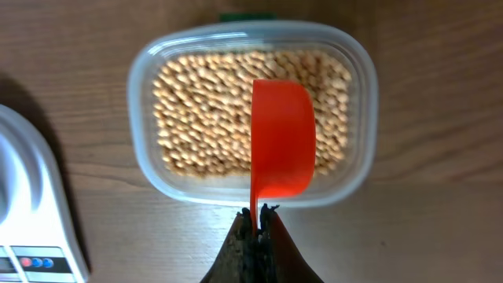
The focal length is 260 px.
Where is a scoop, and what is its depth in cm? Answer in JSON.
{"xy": [284, 130], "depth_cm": 10.0}
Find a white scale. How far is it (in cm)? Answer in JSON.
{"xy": [41, 254], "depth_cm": 28.2}
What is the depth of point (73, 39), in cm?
24.0
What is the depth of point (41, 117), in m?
0.26
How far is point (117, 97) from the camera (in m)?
0.25
